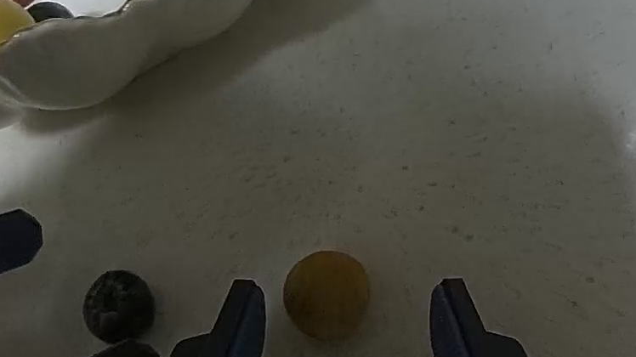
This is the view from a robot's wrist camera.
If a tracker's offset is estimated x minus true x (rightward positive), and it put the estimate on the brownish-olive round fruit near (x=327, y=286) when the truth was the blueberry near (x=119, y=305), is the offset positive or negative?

positive

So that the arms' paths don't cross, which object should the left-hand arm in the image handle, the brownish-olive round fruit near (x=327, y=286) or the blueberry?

the blueberry

